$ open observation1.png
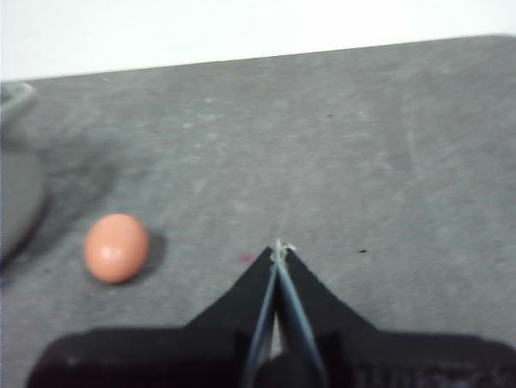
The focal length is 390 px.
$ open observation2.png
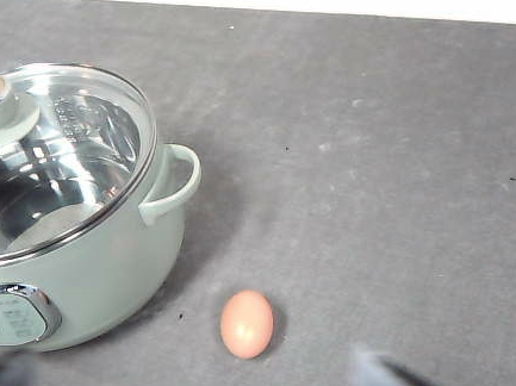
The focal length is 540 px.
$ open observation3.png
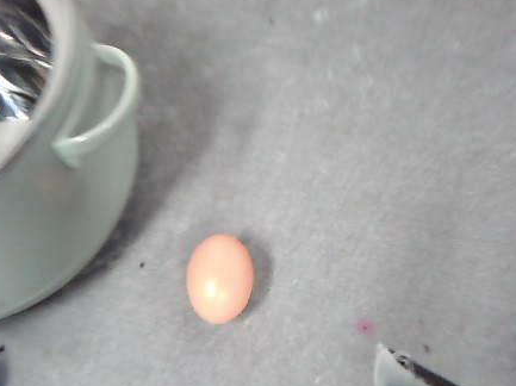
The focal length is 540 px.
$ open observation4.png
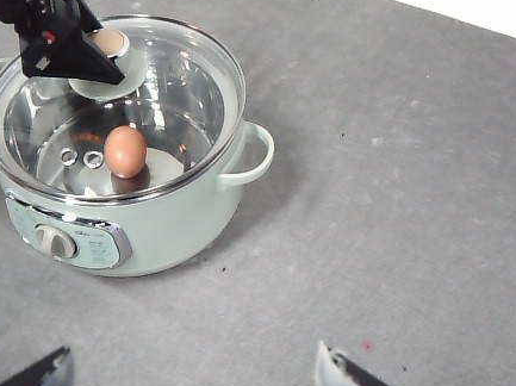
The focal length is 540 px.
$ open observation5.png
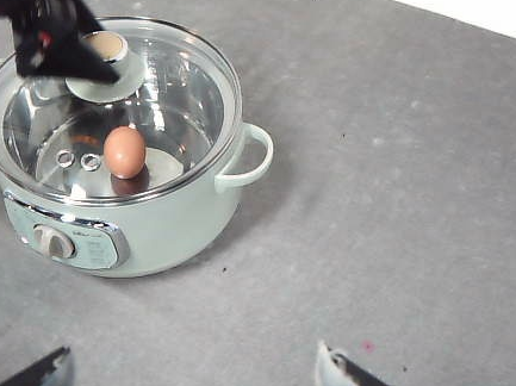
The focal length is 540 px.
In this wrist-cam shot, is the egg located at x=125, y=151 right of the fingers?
no

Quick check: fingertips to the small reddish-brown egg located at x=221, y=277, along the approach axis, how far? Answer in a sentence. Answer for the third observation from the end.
The axial distance from the jaws to the small reddish-brown egg located at x=221, y=277 is 18.7 cm.

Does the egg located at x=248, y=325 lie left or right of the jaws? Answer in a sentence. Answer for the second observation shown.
To grasp the egg located at x=248, y=325, the jaws have to slide right.

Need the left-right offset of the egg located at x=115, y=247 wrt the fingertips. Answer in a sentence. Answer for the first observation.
The left-right offset of the egg located at x=115, y=247 with respect to the end effector is 11.6 cm left.

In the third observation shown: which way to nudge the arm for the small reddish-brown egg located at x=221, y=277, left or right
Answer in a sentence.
To center on the small reddish-brown egg located at x=221, y=277, the arm must translate right.

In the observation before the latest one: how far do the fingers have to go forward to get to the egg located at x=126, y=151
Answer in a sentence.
Depth-wise, along the approach, the egg located at x=126, y=151 lies in front of the fingers by 40.3 cm.

